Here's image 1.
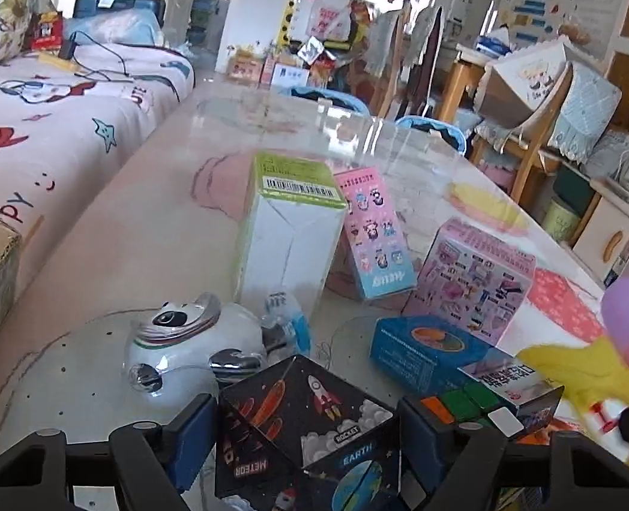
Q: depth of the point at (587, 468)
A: Looking through the camera, the point at (587, 468) is about 0.071 m away.
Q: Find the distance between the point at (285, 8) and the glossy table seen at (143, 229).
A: The distance of the point at (285, 8) from the glossy table seen at (143, 229) is about 3.844 m.
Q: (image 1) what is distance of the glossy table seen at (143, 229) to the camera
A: Relative to the camera, the glossy table seen at (143, 229) sits at a depth of 0.321 m.
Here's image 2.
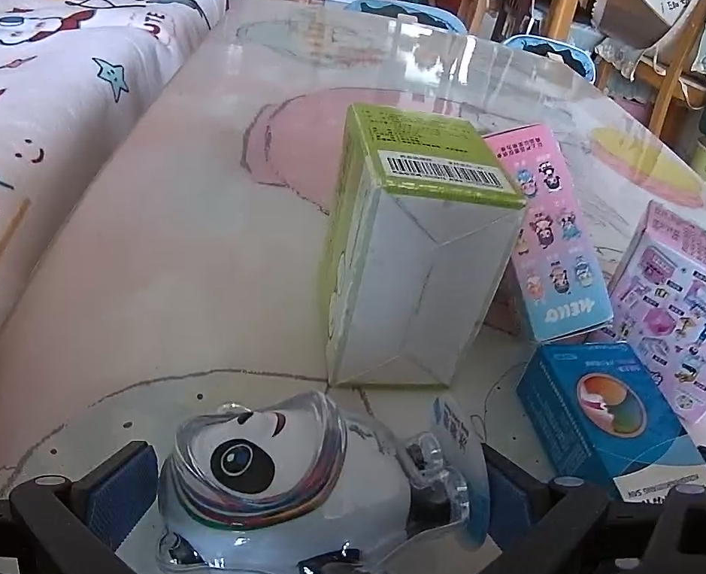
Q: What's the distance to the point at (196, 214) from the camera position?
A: From the viewpoint of this photo, the point at (196, 214) is 0.256 m away.
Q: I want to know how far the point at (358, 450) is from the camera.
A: The point at (358, 450) lies at roughly 0.113 m from the camera.
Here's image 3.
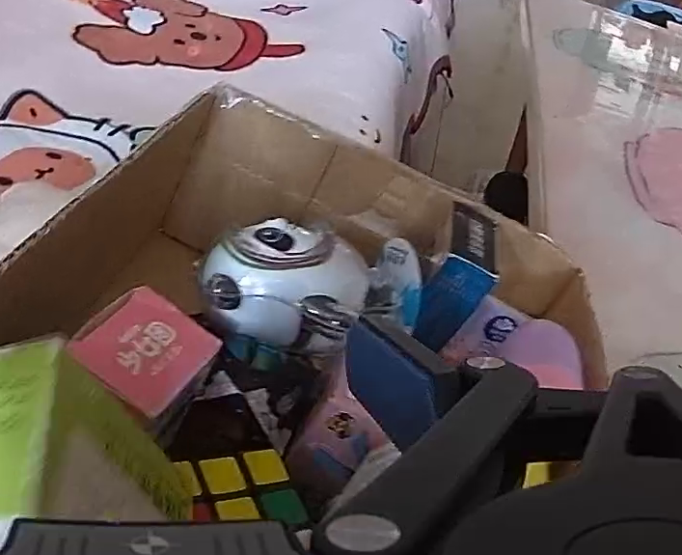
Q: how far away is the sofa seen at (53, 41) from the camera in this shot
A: From the viewpoint of this photo, the sofa seen at (53, 41) is 0.618 m away.
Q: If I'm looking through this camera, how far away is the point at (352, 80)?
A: From the viewpoint of this photo, the point at (352, 80) is 0.688 m away.
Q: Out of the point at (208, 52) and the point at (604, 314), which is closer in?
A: For the point at (208, 52) versus the point at (604, 314), closer to the camera is the point at (604, 314).
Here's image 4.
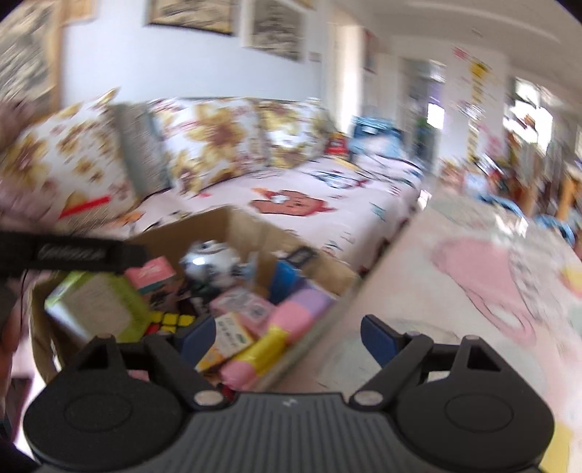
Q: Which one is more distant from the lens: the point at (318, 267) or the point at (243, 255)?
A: Of the point at (318, 267) and the point at (243, 255), the one with the larger depth is the point at (243, 255).
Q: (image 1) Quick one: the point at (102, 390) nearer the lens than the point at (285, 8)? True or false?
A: True.
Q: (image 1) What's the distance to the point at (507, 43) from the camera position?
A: The camera depth at the point at (507, 43) is 1.702 m.
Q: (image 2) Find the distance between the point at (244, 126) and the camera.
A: Measured from the camera, the point at (244, 126) is 0.350 m away.
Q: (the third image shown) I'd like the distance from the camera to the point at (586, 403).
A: The z-distance from the camera to the point at (586, 403) is 0.098 m.
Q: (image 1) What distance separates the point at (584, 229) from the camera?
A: Looking through the camera, the point at (584, 229) is about 1.485 m away.
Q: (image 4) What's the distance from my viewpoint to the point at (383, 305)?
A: The picture puts the point at (383, 305) at a depth of 0.296 m.
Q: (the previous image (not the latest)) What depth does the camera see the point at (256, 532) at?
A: Seen from the camera, the point at (256, 532) lies at a depth of 0.066 m.
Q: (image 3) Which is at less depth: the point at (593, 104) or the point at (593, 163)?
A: Weighing the point at (593, 104) against the point at (593, 163) for camera distance, the nearer is the point at (593, 163).
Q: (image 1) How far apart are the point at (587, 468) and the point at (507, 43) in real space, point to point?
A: The direct distance between the point at (587, 468) and the point at (507, 43) works out to 2.074 m.
